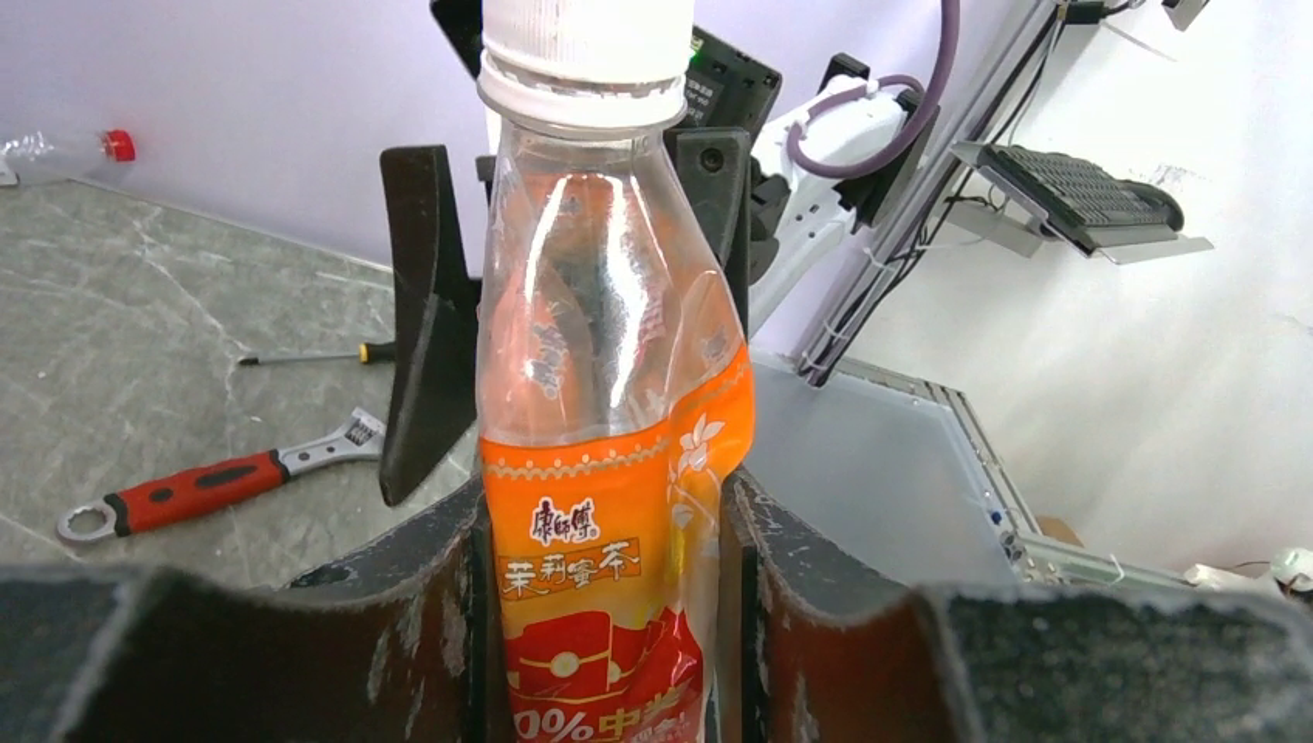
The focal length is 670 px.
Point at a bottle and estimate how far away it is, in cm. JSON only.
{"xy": [613, 390], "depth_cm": 10.5}
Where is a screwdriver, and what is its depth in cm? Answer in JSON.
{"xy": [375, 352], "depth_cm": 63.9}
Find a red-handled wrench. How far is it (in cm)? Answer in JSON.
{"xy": [189, 494], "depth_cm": 46.9}
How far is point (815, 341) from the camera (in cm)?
87.8
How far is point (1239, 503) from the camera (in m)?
1.483
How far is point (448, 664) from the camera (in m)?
0.077
